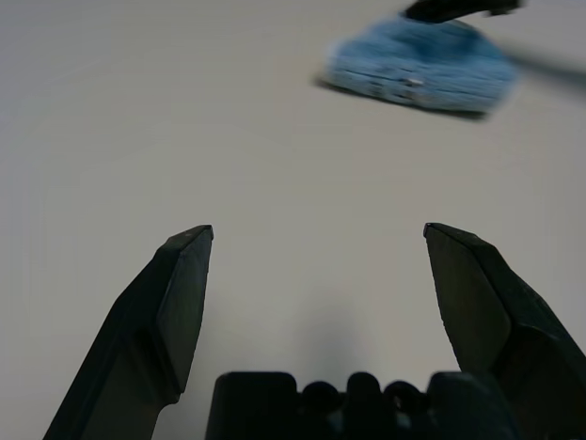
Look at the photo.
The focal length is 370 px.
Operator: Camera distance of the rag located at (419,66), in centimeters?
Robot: 34.2
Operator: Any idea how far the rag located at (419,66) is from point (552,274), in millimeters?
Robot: 210
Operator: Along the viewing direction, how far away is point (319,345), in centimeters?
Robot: 20.0
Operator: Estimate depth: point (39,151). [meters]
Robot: 0.295
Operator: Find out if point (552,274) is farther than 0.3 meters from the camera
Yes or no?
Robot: no
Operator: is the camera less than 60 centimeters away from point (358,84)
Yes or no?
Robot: yes
